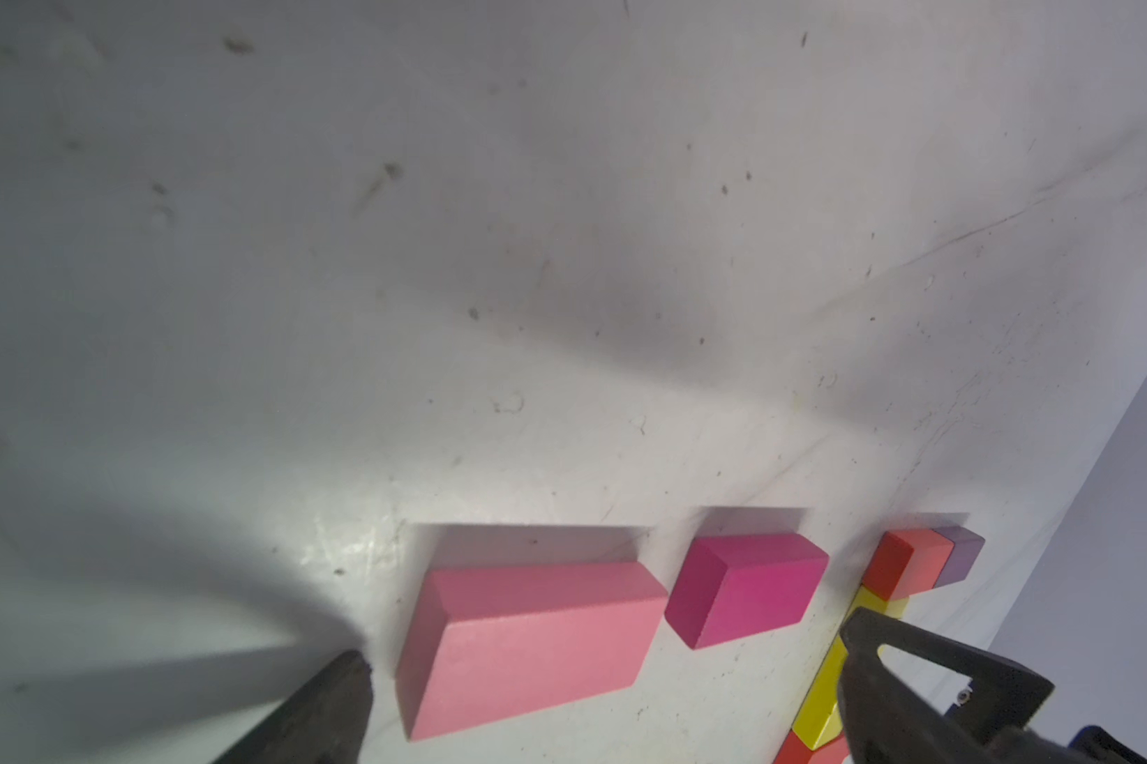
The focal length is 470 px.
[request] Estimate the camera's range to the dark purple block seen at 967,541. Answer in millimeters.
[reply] 274 mm
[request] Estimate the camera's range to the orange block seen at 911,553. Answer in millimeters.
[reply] 225 mm
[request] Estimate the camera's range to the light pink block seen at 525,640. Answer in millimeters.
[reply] 100 mm
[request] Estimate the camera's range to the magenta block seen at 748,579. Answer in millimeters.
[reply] 142 mm
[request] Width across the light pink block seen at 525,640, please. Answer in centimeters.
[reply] 3.2 cm
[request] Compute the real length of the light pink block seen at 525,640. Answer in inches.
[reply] 2.5 in
